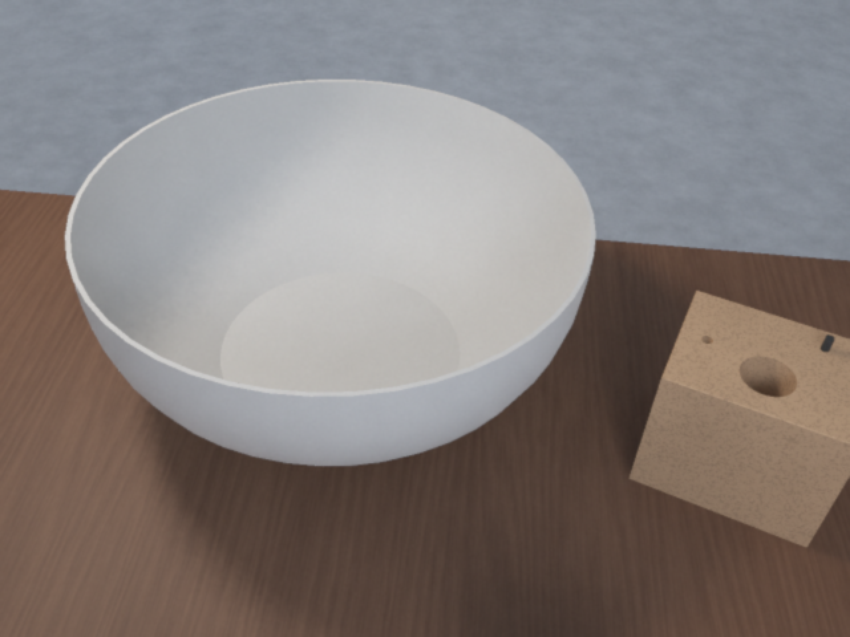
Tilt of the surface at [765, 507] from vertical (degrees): 0
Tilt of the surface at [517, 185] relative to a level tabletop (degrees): 77
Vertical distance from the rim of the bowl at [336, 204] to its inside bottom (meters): 0.096
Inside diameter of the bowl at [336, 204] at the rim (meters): 0.239
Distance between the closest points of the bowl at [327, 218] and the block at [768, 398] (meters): 0.045
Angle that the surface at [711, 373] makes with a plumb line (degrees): 90
